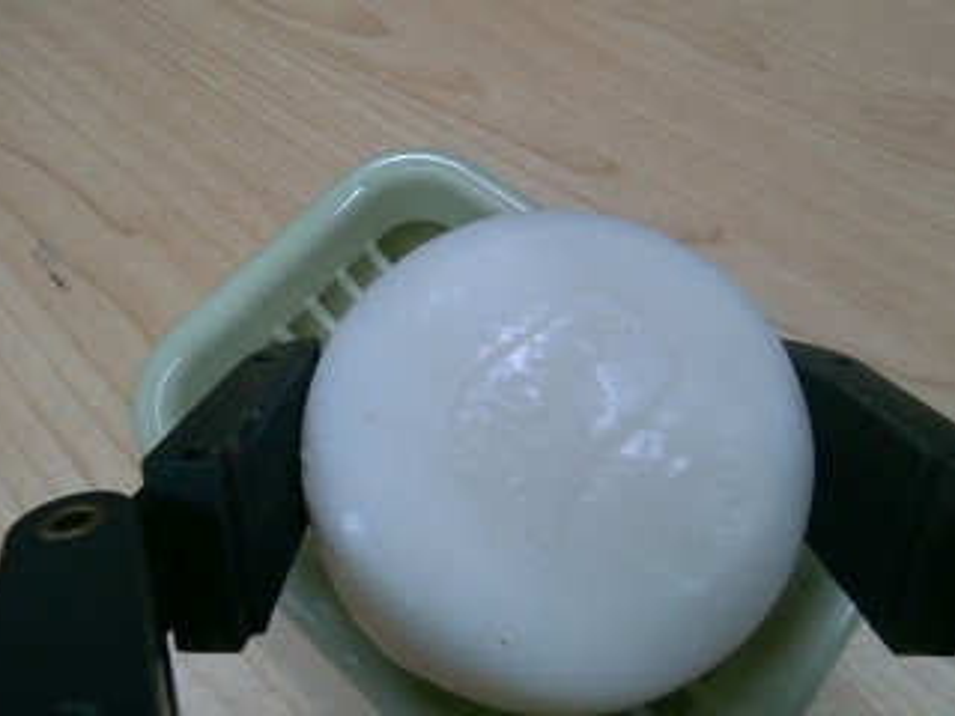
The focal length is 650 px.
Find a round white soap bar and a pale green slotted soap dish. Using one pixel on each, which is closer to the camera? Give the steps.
Round white soap bar: pixel (562, 460), depth: about 7.2 cm
Pale green slotted soap dish: pixel (413, 195), depth: about 13.7 cm
Depths: 7.2 < 13.7
Closer: round white soap bar
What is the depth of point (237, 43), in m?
0.196
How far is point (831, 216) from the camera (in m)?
0.164
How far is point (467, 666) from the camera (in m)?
0.068
